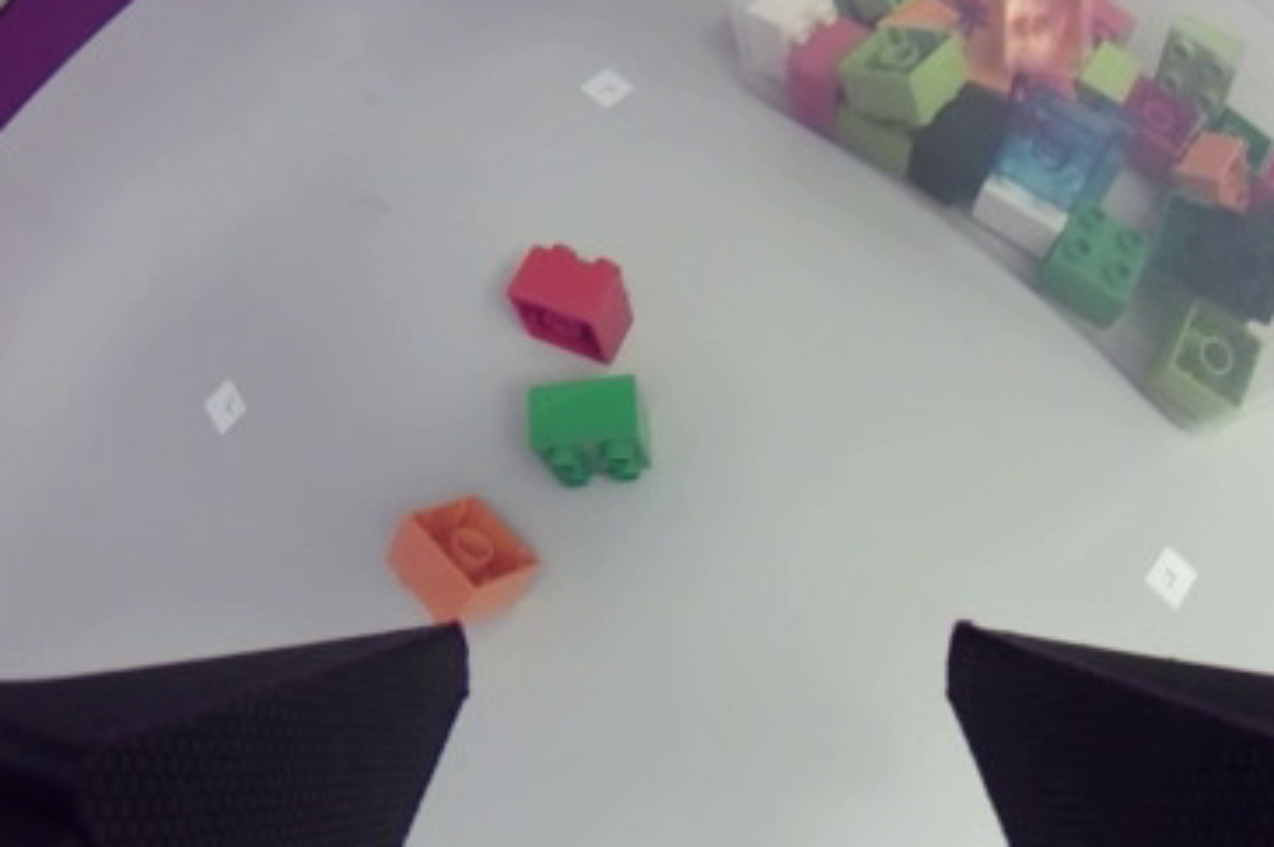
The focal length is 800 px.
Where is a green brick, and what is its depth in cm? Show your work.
Position in the image: (589, 414)
Opposite edges: (529, 438), (647, 424)
Apparent size = sqrt((647 - 529)**2 + (438 - 424)**2) = 119 px
Actual size ~ 3.4 cm
Distance from the camera = focal length * actual size / apparent size = 800 * 3.4 / 119 = 22.9 cm
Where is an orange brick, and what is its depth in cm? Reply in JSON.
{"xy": [463, 565], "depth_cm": 21.8}
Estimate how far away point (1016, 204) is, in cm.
23.2
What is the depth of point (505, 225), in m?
0.284
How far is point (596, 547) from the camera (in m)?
0.244
